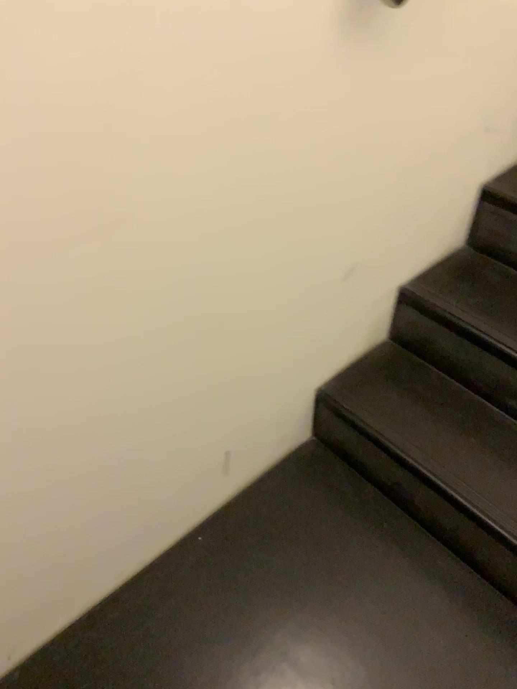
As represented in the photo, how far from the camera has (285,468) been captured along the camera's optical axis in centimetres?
143

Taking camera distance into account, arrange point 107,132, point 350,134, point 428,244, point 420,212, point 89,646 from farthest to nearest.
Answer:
point 428,244, point 420,212, point 89,646, point 350,134, point 107,132

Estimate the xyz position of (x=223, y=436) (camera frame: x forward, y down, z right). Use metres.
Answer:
(1.20, 0.20, -0.07)

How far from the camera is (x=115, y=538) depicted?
1.12m

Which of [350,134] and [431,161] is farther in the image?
[431,161]

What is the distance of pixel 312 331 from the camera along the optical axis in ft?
4.03

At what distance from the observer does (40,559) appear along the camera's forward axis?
3.24 feet

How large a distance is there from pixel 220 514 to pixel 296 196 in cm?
76

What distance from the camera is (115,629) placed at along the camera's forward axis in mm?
1154

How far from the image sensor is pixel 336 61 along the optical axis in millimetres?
847

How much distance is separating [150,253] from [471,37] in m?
0.74

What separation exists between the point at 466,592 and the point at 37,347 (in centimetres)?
99

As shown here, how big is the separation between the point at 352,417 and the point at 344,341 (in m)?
0.18

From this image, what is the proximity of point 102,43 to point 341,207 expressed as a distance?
1.85ft

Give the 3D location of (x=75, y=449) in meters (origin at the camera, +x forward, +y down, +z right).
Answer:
(0.90, 0.17, -0.28)

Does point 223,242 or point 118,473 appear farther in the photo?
point 118,473

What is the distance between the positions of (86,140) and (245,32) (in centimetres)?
24

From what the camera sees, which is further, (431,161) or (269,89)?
(431,161)

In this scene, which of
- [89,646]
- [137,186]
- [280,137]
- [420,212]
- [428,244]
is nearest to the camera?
[137,186]

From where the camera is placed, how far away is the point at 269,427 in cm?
132

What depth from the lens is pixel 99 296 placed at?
770 millimetres

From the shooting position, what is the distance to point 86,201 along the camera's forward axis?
0.68 m

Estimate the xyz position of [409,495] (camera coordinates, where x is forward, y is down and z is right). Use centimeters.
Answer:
(129, 35, 34)
